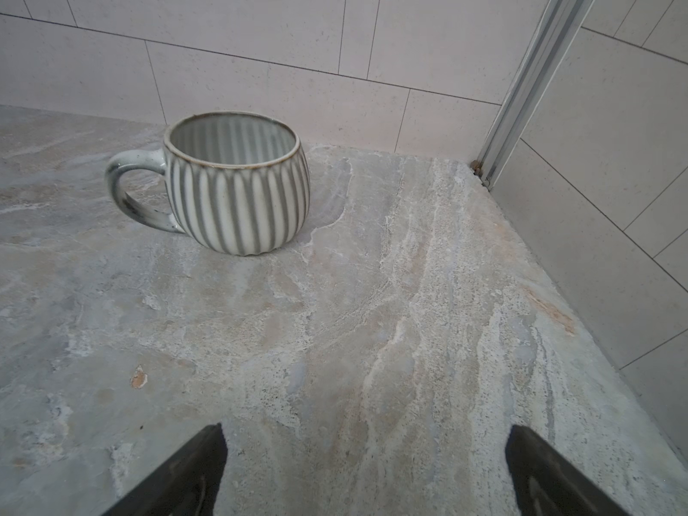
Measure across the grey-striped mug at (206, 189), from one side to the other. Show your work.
Actual size ≈ 10.0 cm
Edges: (190, 235), (235, 111)
Apparent size = √((235 − 190)² + (235 − 111)²) = 132 px
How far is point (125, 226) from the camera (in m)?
0.234
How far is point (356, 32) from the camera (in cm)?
34.0
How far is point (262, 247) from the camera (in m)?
0.216
